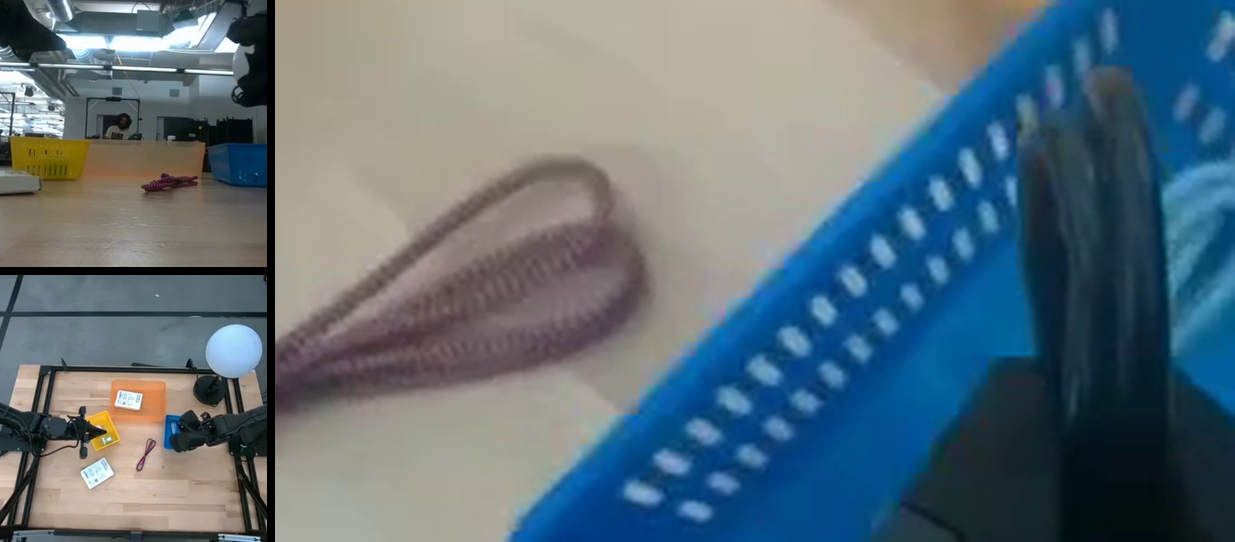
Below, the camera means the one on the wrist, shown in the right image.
Depth estimate for the point at (1033,34), please. Answer in cm.
=> 18.6cm.
In this picture, how far from the camera is the point at (775,154) (cm)?
=> 25.0cm.
I'd like the distance from the camera to the point at (1110,304). Answer in cm.
=> 8.0cm.
